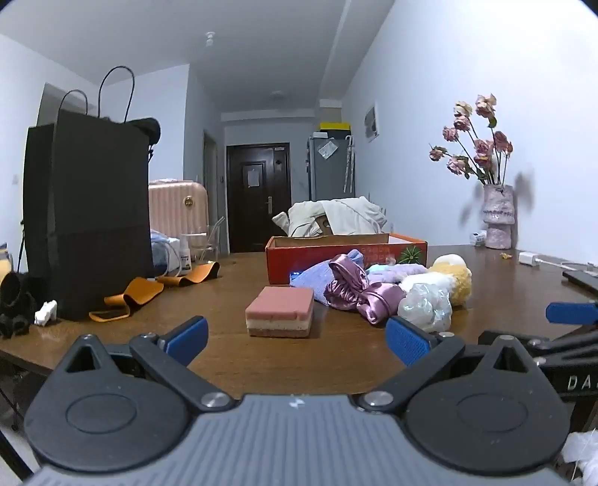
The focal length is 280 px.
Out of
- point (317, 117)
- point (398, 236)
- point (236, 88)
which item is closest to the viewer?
point (398, 236)

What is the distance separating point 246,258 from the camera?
2.717 ft

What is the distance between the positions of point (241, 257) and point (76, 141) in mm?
603

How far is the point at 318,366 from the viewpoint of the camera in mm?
239

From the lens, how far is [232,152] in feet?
15.91

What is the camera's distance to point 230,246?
5.09 m

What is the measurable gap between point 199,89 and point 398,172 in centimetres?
278.3

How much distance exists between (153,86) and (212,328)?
11.316 feet

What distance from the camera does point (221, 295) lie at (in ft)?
1.53

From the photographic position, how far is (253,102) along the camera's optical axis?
13.460 ft

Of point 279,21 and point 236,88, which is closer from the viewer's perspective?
point 279,21

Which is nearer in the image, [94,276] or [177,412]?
[177,412]

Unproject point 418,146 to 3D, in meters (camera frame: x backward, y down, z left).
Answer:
(-1.623, -0.676, -0.791)

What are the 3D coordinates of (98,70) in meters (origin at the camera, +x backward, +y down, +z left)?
(-2.144, -2.118, 2.359)

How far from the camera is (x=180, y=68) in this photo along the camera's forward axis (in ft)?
8.47

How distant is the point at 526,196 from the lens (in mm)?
759

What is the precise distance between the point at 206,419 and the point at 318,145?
348.2 centimetres

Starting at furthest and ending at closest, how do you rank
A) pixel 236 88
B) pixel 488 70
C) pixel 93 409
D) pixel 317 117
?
pixel 317 117
pixel 236 88
pixel 488 70
pixel 93 409

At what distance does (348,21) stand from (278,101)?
2428mm

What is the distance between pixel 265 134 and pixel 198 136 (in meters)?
1.81

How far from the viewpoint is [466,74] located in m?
0.96

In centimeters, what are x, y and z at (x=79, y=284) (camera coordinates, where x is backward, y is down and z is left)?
(-33.0, 5.3, 33.4)

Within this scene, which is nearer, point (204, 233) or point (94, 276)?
point (94, 276)
